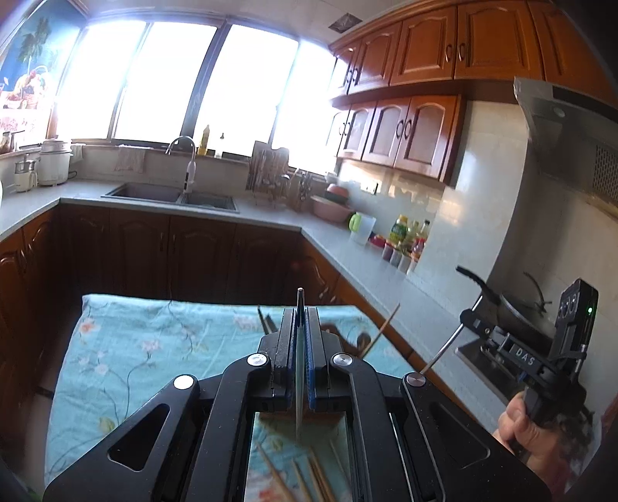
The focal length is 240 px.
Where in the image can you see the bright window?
(174, 77)

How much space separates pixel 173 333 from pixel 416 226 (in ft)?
4.00

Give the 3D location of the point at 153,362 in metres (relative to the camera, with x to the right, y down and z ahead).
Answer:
(-0.264, 0.202, 0.348)

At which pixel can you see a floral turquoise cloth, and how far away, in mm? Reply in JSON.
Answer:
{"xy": [155, 348], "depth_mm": 380}

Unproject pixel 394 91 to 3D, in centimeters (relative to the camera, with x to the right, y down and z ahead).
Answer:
(50.2, -83.8, 95.2)

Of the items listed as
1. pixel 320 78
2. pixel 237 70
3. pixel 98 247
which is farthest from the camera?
pixel 320 78

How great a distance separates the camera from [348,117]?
4.698 ft

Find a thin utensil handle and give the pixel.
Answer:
[300,305]

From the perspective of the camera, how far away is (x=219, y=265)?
4.100ft

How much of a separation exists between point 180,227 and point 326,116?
1.42 meters

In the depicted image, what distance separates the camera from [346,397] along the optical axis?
66 mm

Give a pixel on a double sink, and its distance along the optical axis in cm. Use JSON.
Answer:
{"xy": [170, 195], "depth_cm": 132.2}

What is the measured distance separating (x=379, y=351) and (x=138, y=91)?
2.15 metres

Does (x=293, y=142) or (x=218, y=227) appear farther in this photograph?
(x=293, y=142)

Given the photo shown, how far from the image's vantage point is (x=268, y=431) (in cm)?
30.1

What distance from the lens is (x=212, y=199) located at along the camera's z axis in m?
1.39

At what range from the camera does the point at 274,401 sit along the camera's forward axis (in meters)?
0.07

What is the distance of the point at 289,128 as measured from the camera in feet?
5.72

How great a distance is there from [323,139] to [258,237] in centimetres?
102.2

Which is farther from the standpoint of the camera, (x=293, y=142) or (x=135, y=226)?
(x=293, y=142)

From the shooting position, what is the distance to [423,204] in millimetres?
1190
